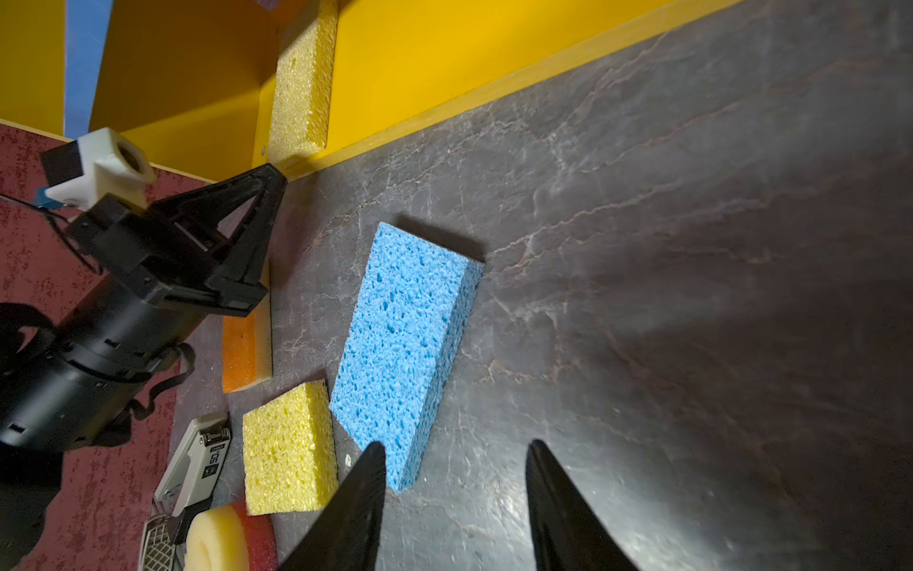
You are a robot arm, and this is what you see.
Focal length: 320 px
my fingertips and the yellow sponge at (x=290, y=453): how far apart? 19.2 cm
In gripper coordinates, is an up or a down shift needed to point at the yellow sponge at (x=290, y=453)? down
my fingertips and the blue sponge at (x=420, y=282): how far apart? 9.1 cm
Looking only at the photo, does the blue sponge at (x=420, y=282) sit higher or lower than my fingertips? higher
